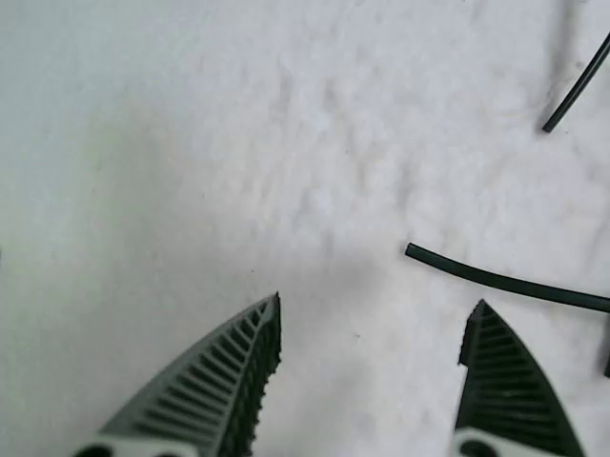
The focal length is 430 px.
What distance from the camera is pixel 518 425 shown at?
8.0cm

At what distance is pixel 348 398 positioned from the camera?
0.486 ft

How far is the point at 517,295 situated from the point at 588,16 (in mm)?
105

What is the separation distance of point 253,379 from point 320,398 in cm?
6.3

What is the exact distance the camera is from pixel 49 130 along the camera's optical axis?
0.181 metres

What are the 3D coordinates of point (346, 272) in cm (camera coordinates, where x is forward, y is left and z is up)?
(15.5, -1.8, -1.8)

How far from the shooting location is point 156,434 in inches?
2.97

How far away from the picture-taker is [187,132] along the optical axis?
17.2 cm

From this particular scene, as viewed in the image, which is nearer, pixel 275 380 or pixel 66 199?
pixel 275 380

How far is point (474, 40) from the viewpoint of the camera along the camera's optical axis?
0.531 ft

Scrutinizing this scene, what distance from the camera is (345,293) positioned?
154 mm

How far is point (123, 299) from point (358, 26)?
138 mm

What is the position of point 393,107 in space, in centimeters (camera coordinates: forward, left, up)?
(16.3, -3.7, 4.4)

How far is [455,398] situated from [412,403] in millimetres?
14

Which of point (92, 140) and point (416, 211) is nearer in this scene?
point (416, 211)

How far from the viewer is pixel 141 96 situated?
17.8 centimetres
